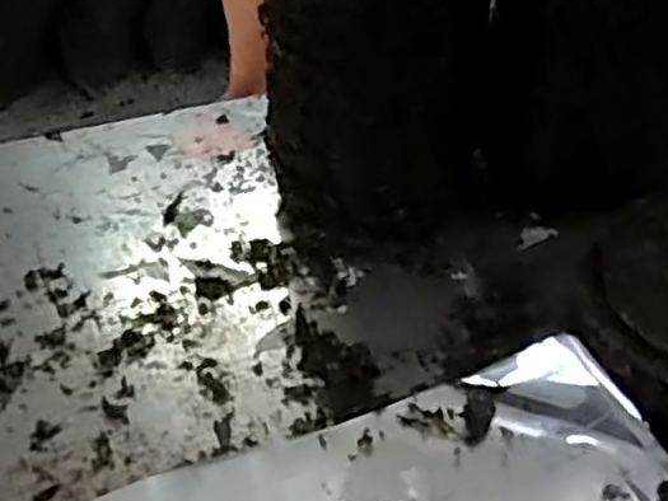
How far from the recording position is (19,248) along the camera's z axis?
81.0 cm

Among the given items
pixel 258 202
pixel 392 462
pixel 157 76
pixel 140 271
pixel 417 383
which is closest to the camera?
pixel 392 462

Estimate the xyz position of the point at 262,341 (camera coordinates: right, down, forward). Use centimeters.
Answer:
(-5.8, 7.5, 70.4)

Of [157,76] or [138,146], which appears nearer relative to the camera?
[138,146]

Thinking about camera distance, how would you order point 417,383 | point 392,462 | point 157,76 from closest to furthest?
point 392,462
point 417,383
point 157,76

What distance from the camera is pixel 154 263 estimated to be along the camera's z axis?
78.2 cm

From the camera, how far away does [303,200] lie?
81.1 cm

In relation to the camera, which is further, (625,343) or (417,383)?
(417,383)

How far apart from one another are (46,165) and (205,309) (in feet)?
1.01

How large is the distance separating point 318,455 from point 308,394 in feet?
0.21

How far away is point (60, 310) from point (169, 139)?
27.7 cm

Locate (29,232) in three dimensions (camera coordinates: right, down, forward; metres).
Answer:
(-0.294, -0.018, 0.830)

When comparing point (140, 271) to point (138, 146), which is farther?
point (138, 146)

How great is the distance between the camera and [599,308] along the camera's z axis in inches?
24.53

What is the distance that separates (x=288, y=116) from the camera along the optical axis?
30.47 inches

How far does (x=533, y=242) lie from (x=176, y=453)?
0.38 meters

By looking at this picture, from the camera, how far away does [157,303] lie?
2.439 feet

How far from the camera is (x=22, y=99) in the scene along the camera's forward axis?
2376 millimetres

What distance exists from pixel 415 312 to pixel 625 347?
0.605 ft

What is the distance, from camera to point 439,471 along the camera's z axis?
0.60 metres

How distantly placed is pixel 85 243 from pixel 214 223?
122 millimetres

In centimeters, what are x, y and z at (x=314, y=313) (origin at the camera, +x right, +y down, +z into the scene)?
(-1.6, 5.4, 72.9)

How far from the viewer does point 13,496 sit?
1.981ft
